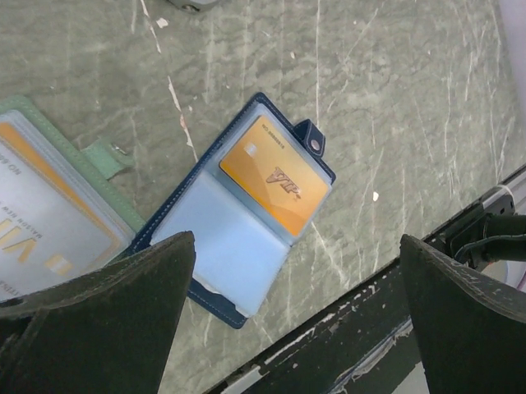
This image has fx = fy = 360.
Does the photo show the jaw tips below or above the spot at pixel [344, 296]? Above
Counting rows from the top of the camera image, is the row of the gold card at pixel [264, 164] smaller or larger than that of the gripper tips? Smaller
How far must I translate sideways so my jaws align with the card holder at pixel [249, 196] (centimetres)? Left by 4.0 cm
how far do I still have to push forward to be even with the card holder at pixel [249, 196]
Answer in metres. 0.088 m
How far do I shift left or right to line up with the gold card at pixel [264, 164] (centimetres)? Left by 3.1 cm
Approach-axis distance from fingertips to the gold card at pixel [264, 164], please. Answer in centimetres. 11.2 cm
